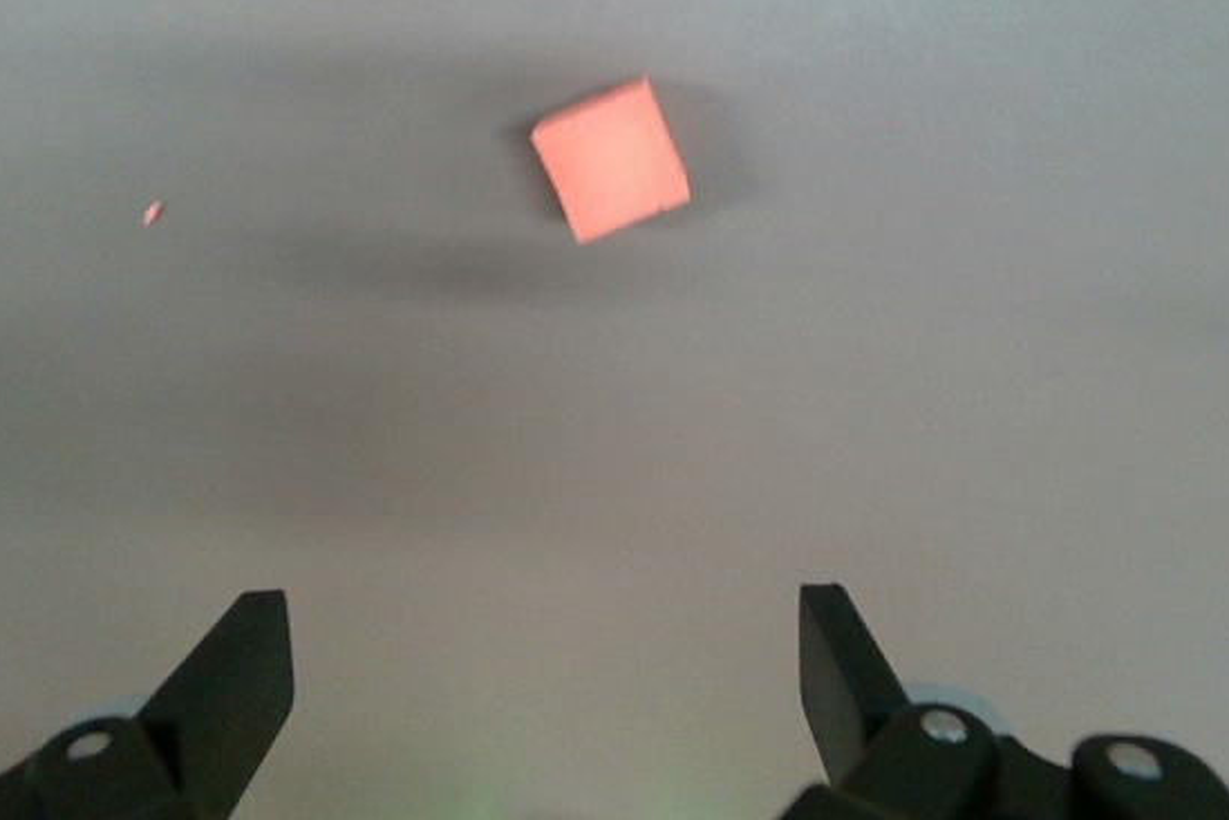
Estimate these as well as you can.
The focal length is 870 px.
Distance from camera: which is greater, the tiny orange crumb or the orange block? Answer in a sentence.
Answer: Comparing the orange block and the tiny orange crumb, the more distant object is the tiny orange crumb.
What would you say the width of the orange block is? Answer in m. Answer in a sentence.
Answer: To fit around the orange block, the fingers should spread 0.062 m.
